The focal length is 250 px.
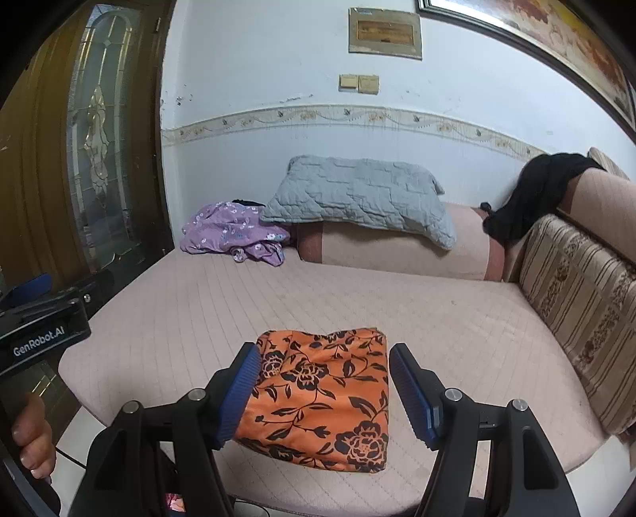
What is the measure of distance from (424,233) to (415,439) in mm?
629

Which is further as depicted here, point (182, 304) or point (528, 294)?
point (528, 294)

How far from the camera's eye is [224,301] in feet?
2.024

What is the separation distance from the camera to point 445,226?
0.730 meters

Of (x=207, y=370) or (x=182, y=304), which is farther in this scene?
(x=182, y=304)

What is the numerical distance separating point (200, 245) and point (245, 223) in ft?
0.639

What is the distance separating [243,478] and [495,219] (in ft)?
3.476

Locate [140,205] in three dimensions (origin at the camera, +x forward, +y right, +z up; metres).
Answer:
(0.976, -0.943, 0.387)

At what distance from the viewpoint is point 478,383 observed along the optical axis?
39.4 cm

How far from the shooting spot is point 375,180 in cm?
79.1

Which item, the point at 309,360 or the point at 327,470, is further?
the point at 309,360

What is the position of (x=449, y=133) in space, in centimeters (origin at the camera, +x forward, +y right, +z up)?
(82.7, 56.3, 63.9)

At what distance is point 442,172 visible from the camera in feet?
3.016

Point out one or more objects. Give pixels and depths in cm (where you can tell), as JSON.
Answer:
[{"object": "grey quilted pillow", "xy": [358, 199], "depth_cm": 73.2}, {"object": "orange cloth", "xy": [322, 398], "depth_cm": 32.9}, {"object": "black garment", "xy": [529, 195]}, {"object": "pink quilted bed", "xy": [437, 318], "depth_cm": 58.7}, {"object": "pink bolster", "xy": [398, 251], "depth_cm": 80.4}, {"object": "purple flowered garment", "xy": [231, 235], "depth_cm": 81.9}]

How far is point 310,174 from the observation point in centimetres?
84.2

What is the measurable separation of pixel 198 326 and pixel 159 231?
0.970m

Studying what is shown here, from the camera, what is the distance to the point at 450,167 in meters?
0.900

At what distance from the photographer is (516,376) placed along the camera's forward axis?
1.275 ft
